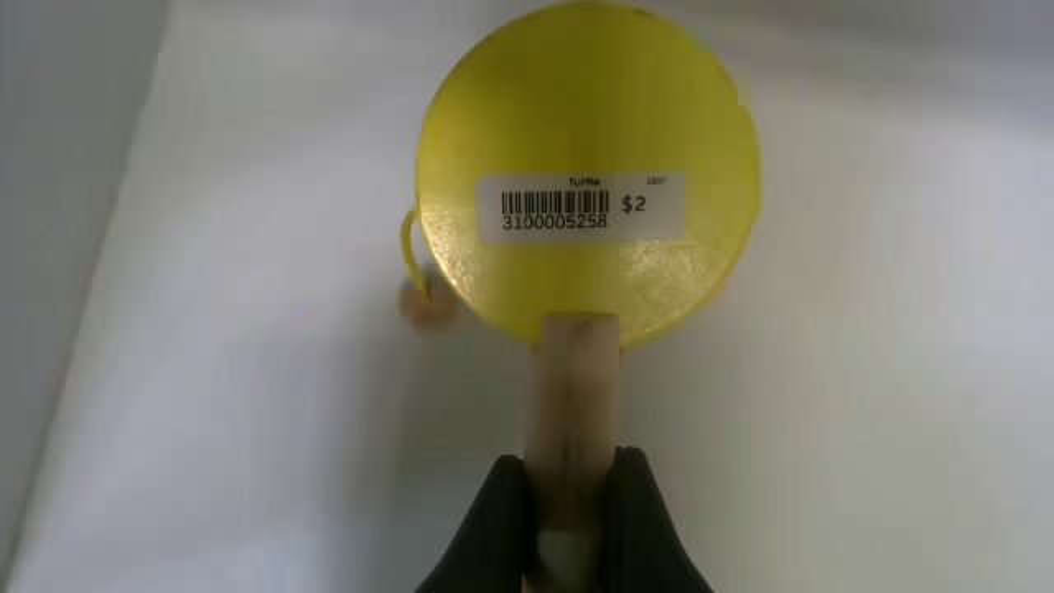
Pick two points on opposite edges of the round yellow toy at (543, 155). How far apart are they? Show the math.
True span ≈ 5.4 cm
Opposite edges: (434, 102), (739, 250)
Span in the image = √((739 - 434)² + (250 - 102)²) = 339 px
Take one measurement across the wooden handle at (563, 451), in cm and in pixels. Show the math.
True span ≈ 1.4 cm
Opposite edges: (526, 447), (613, 458)
Span in the image = √((613 - 526)² + (458 - 447)²) = 88 px
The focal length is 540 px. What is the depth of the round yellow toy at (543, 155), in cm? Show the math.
Distance from the camera = focal length · true span / span in the image = 540 · 5.4 / 339 = 8.6 cm
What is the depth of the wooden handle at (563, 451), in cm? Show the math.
Distance from the camera = focal length · true span / span in the image = 540 · 1.4 / 88 = 8.6 cm
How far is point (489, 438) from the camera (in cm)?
12.1
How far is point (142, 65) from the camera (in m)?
0.128
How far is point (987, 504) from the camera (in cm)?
12.8
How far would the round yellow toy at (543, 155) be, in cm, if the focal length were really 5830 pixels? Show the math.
Distance from the camera = focal length · true span / span in the image = 5830 · 5.4 / 339 = 92.9 cm
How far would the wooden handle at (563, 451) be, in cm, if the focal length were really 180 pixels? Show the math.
Distance from the camera = focal length · true span / span in the image = 180 · 1.4 / 88 = 2.9 cm
